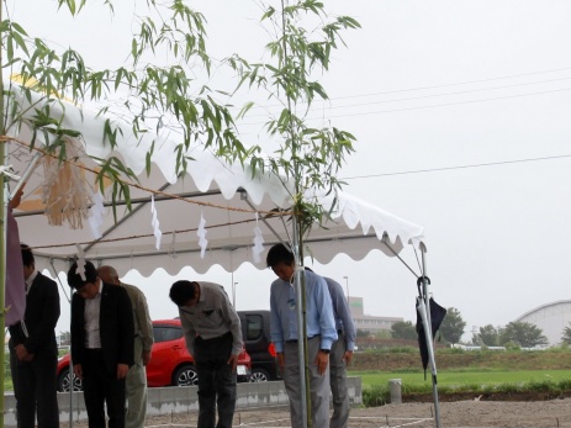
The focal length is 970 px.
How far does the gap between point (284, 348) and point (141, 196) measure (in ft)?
5.10

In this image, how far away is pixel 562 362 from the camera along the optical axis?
29955mm

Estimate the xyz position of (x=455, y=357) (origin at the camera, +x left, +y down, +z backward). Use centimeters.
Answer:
(-538, 459, -3177)

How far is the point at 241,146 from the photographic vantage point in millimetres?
4705

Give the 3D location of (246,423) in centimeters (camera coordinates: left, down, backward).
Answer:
(50, 259, -1194)

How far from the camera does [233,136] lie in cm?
463

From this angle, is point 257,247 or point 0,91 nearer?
point 0,91

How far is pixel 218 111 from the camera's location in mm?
4430

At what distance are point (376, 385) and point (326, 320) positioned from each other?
15.7 metres

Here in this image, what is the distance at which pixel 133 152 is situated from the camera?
185 inches

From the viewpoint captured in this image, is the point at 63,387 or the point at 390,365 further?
the point at 390,365

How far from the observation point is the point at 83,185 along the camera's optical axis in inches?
173

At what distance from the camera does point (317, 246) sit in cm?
928

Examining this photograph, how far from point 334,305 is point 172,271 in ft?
9.17

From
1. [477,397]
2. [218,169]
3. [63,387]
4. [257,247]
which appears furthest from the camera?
[477,397]

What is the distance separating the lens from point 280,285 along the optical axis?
7.17 meters

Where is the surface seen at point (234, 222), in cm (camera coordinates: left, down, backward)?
(37, 6, -698)

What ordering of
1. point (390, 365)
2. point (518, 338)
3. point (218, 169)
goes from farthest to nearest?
point (518, 338), point (390, 365), point (218, 169)

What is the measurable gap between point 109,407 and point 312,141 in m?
2.40

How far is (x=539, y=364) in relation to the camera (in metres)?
30.3

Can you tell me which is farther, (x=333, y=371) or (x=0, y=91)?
(x=333, y=371)

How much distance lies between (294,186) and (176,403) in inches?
313

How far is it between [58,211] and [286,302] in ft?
9.65
